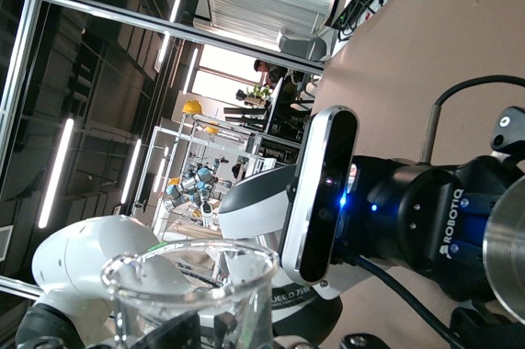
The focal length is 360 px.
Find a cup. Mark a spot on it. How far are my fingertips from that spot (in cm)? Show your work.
Where the fingertips would meet: pixel (209, 315), depth ≈ 16.4 cm
Cup: pixel (192, 299), depth ≈ 9.5 cm
Ahead = object depth − fingertip depth = 9.5 − 16.4 = -6.9 cm
Right of the fingertips ≈ 0.0 cm
Down from the fingertips ≈ -2.9 cm
Total distance = √(ahead² + right² + down²) = √((-6.9)² + 0.0² + (-2.9)²) = 7.5 cm
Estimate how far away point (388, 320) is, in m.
0.451
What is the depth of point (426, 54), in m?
0.556
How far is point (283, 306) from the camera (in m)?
0.290
